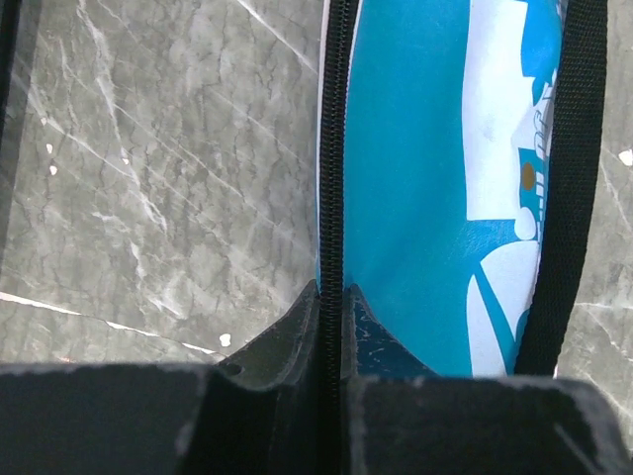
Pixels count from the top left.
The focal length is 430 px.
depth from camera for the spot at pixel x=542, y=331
22.3 cm
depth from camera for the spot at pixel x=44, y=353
23.5 cm
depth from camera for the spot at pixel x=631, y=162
22.4 cm
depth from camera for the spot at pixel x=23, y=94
22.2 cm
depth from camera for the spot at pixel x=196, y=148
22.4 cm
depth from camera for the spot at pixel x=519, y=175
17.0 cm
